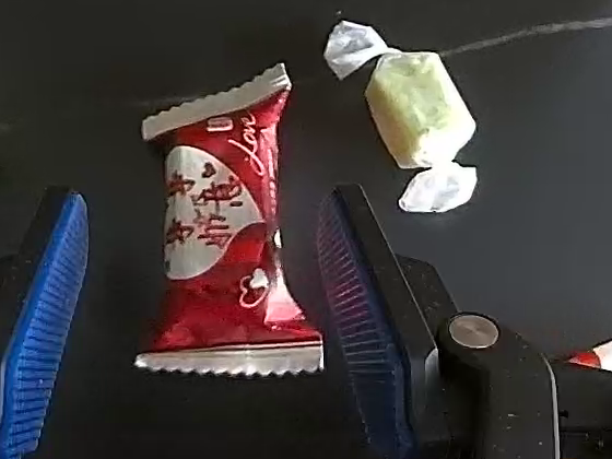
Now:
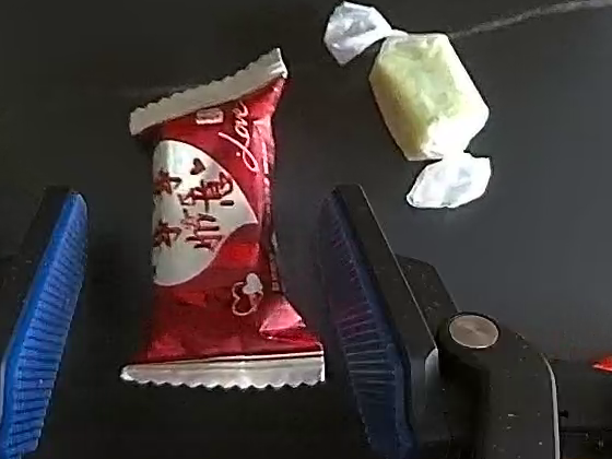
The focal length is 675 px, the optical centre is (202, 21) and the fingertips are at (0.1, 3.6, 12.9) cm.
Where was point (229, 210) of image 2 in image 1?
[237, 211]
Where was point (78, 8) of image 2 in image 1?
[92, 20]
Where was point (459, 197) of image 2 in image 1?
[447, 203]
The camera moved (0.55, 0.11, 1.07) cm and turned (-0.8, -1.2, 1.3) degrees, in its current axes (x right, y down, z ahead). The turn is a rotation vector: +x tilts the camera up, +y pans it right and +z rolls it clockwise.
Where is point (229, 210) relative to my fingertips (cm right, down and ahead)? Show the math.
Same point in image 1: (237, 211)
Lens distortion: small
With the camera's turn undone = (237, 211) rotated by (0.8, 1.2, -1.3) degrees = (255, 200)
Disparity in x = 255 - 229 = 26 px
Pixels from centre = 255 - 202 = 53 px
Depth = (focal length * move right - pixels from centre * move ahead) / disparity = (675 * 0.55 - 53 * 1.07) / 26 = (371.25 - 56.71) / 26 = 314.54 / 26 = 12.1 cm
Right of the camera = (x - centre x) * depth / focal length = (229 - 202) * 12.1 / 675 = 0.5 cm
Down from the camera = (y - centre y) * depth / focal length = (210 - 21) * 12.1 / 675 = 3.4 cm
From the fingertips = (right, down, depth) - fingertips = (0.5, 3.4, 12.1) - (0.1, 3.6, 12.9) = (0.4, -0.2, -0.8) cm
Between the fingers? yes
